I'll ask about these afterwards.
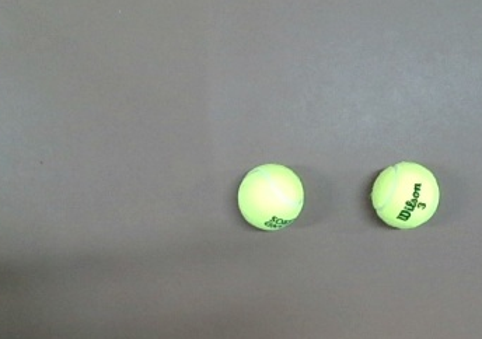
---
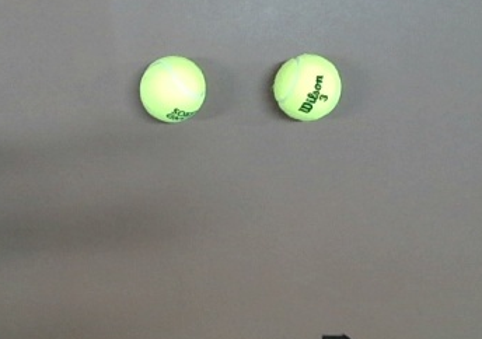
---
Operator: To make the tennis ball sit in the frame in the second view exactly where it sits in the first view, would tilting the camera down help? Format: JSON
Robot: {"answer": "no"}
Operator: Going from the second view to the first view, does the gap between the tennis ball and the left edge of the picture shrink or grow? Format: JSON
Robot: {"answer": "grow"}
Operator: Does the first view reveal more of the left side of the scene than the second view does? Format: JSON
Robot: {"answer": "yes"}
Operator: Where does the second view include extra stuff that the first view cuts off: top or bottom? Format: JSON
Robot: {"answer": "bottom"}
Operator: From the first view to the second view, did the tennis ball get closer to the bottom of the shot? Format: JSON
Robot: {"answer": "no"}
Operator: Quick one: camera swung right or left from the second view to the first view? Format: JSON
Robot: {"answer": "left"}
